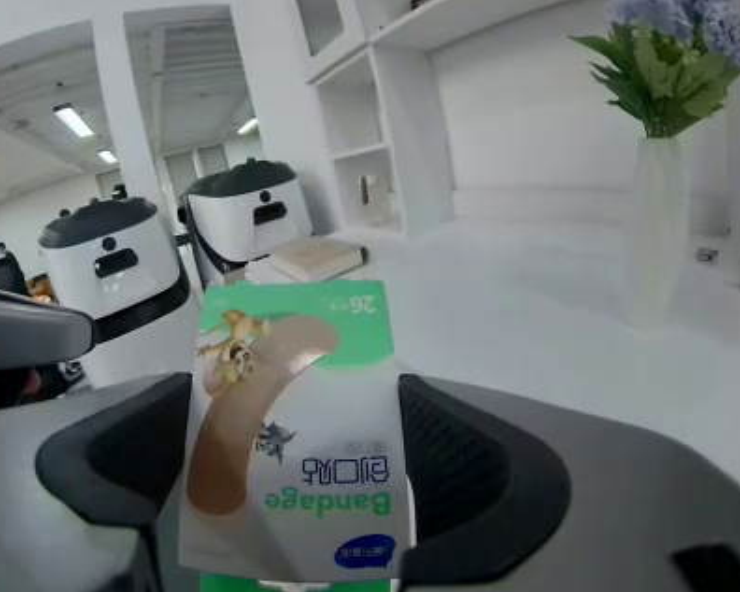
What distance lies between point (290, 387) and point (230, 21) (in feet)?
8.968

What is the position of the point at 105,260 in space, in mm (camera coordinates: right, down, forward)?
(-930, -86, 730)

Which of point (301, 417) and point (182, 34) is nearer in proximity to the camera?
point (301, 417)

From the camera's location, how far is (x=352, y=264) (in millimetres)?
603

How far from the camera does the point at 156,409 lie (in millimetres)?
63

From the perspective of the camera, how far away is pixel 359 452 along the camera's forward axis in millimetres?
82

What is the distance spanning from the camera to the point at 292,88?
1.146m

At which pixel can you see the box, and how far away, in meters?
(301,413), 0.079 meters

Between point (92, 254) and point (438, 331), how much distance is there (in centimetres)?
110.5

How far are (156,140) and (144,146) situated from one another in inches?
93.44

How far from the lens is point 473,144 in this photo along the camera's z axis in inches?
28.91

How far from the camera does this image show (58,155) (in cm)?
227.1

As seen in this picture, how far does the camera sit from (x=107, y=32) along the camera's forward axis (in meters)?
0.750

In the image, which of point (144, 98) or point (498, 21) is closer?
point (498, 21)

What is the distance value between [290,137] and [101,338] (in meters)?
1.366

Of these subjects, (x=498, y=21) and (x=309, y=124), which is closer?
(x=498, y=21)

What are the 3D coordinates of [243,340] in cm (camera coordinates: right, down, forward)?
(-3.9, 1.5, 8.4)

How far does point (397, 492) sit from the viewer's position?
0.267 ft
